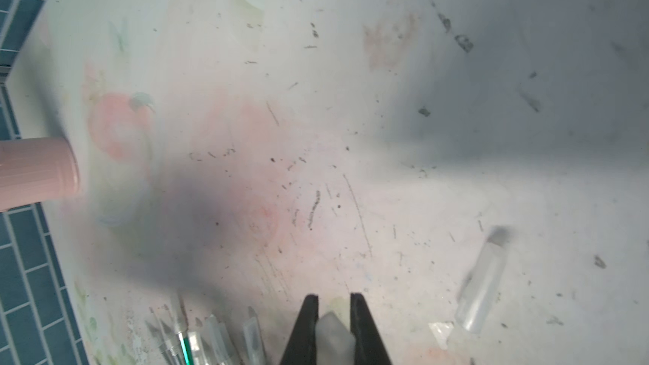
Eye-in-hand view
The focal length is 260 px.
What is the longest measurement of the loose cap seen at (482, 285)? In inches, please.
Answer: 1.9 in.
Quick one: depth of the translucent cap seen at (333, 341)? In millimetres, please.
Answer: 74 mm.
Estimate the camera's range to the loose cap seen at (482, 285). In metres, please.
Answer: 0.130 m.
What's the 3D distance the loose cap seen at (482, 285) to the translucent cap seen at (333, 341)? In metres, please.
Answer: 0.095 m.
